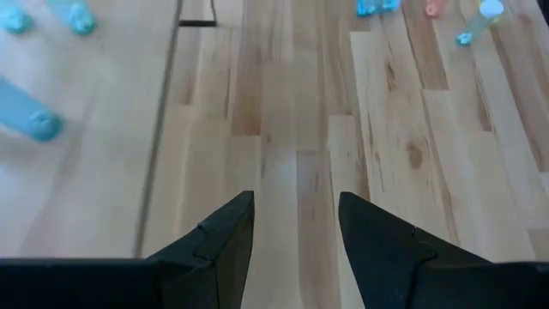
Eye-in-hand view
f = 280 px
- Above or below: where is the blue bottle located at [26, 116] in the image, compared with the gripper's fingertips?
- above
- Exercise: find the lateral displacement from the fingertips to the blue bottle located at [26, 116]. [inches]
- left by 6.5 inches
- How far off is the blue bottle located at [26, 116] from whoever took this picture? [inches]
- ~6.7 inches
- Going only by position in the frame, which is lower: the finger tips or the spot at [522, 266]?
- the spot at [522, 266]
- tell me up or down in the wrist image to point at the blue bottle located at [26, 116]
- up
